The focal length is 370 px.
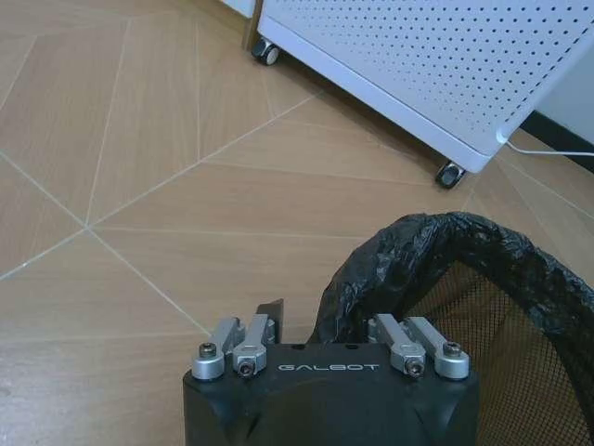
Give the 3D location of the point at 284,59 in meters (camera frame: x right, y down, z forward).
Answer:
(-0.030, -0.402, 0.877)

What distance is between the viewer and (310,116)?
0.77 m

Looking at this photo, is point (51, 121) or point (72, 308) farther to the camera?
point (51, 121)

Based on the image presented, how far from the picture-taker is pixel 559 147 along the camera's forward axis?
39.96 inches

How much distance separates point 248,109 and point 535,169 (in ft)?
2.43

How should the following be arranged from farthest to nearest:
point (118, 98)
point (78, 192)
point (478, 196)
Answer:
point (478, 196)
point (118, 98)
point (78, 192)

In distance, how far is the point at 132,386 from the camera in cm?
36.6

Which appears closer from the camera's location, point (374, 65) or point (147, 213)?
point (147, 213)

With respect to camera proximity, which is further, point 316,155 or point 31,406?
point 316,155

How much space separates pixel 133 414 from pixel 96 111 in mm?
466

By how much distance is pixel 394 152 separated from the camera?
77.7 cm

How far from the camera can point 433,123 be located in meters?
0.69

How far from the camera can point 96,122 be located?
572 millimetres

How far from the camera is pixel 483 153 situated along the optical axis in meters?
0.67

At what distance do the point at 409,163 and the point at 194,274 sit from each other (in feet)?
1.70

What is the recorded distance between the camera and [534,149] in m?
0.99

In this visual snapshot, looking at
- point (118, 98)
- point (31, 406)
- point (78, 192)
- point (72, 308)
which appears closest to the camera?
point (31, 406)

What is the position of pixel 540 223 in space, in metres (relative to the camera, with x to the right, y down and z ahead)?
(0.524, -0.009, 0.781)

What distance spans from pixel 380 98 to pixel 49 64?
596 mm

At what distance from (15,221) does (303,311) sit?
0.37 m

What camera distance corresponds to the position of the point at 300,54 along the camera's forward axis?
2.532 ft

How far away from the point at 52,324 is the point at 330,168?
486 millimetres

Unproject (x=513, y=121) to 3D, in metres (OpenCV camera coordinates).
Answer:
(0.370, -0.182, 0.620)
